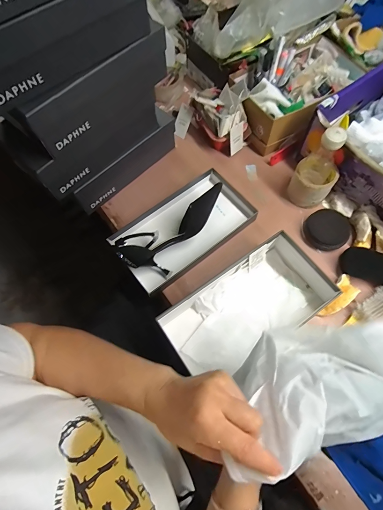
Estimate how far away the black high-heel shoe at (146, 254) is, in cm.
59.4
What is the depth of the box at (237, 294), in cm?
53.0
